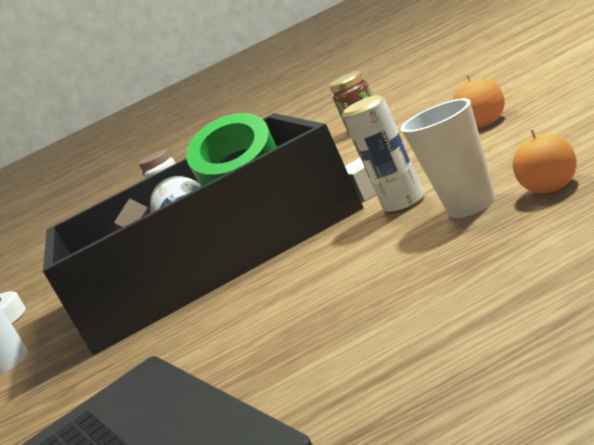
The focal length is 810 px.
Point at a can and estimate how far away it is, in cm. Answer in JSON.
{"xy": [383, 154], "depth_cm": 93.1}
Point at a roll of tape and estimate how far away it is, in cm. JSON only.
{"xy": [225, 143], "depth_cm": 109.2}
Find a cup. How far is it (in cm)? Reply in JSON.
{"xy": [452, 157], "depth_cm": 82.7}
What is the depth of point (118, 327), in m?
0.970
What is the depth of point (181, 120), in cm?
268.0
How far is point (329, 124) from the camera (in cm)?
159.1
